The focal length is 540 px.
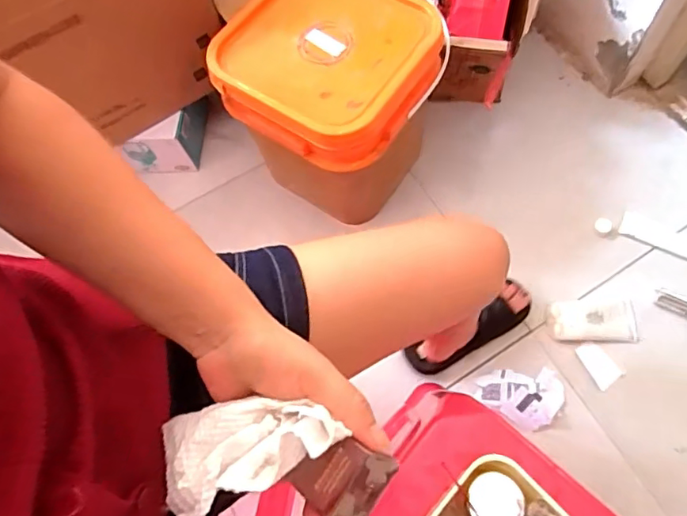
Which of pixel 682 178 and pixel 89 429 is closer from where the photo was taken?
pixel 89 429

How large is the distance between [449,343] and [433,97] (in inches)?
21.99

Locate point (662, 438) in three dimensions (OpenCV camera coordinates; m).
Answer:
(0.543, 0.304, 0.916)

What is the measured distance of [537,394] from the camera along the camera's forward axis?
3.103ft

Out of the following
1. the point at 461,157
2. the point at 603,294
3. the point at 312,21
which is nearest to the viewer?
the point at 312,21

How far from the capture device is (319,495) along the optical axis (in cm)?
31.1

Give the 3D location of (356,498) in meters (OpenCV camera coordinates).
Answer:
(0.008, 0.129, 0.308)

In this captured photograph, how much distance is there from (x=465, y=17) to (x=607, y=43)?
0.354 m

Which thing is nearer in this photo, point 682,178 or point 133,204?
point 133,204

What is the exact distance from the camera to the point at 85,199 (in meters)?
0.328

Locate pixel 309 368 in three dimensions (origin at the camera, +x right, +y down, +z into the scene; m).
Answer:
(-0.018, 0.062, 0.321)

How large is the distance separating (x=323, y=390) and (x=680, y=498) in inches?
33.50

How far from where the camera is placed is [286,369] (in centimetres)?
32.4

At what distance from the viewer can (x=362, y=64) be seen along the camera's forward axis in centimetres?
81.1

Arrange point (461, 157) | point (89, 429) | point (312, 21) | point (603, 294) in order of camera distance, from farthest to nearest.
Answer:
point (461, 157) → point (603, 294) → point (312, 21) → point (89, 429)

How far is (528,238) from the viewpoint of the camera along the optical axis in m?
1.039

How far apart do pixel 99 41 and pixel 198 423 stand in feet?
2.969

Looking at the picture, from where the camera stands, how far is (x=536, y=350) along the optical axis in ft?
3.194

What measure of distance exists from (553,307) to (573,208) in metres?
0.215

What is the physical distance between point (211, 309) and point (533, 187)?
897 mm

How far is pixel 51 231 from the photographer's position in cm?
33.2

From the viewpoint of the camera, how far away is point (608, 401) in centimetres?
94.9

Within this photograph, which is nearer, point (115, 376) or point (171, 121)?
point (115, 376)
